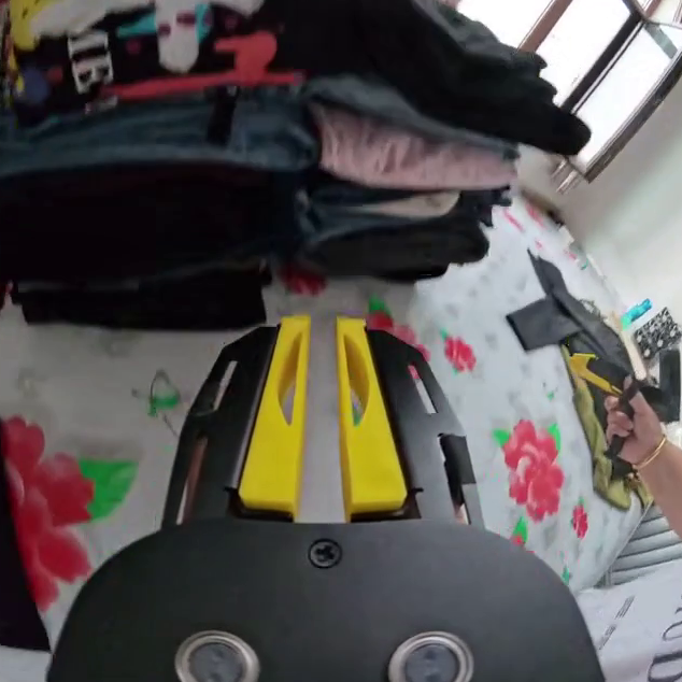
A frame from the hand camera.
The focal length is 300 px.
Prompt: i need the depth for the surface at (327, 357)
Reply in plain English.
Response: Depth: 357 mm.

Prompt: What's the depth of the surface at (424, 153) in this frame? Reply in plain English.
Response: It's about 224 mm away.

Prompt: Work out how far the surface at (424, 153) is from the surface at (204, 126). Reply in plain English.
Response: Somewhere around 178 mm.

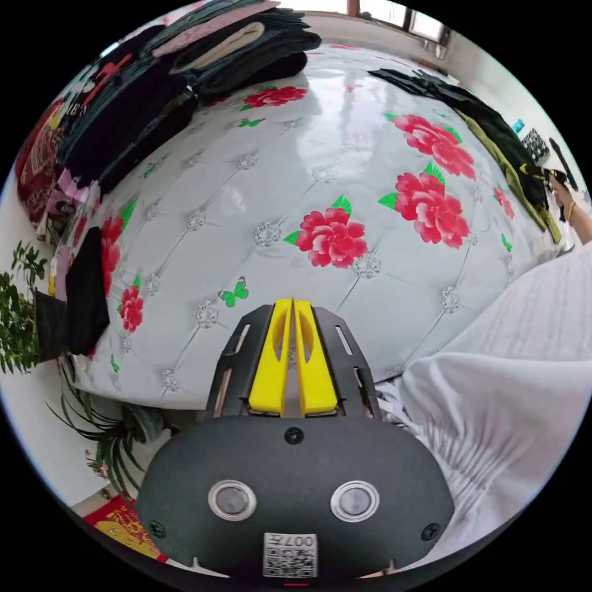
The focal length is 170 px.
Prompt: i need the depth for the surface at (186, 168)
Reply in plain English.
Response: Depth: 216 mm.

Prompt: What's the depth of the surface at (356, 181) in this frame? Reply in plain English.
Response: It's about 193 mm away.

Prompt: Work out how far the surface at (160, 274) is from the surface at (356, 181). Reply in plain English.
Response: Somewhere around 309 mm.

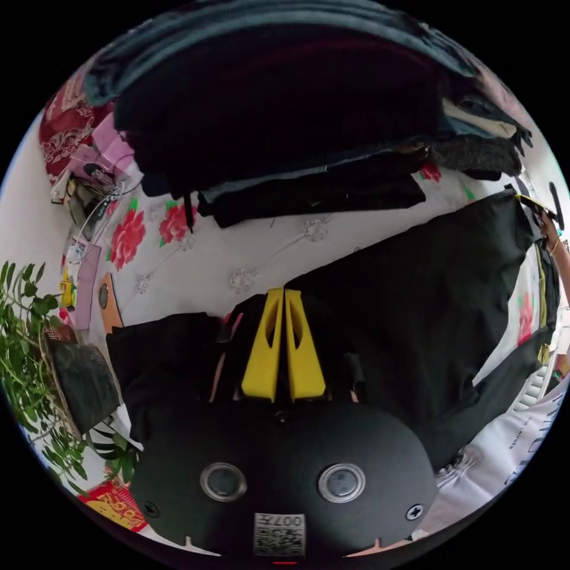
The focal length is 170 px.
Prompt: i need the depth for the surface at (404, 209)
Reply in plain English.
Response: Depth: 224 mm.

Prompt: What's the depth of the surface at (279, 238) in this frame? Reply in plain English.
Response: It's about 229 mm away.

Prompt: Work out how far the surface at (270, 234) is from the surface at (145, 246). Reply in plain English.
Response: Somewhere around 253 mm.

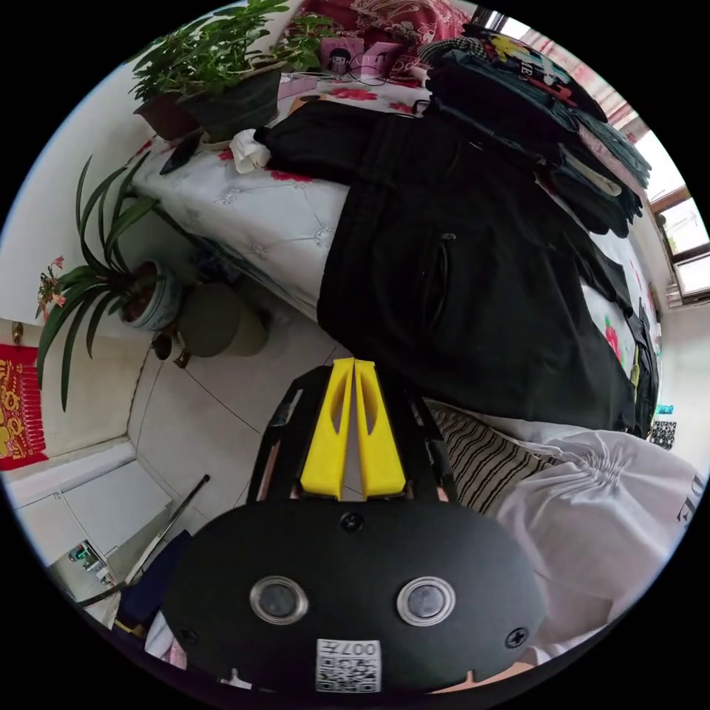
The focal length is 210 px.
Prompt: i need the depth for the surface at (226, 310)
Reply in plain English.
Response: Depth: 645 mm.

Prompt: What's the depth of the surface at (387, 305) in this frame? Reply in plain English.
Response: It's about 233 mm away.

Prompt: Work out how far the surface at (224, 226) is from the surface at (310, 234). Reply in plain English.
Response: Somewhere around 164 mm.

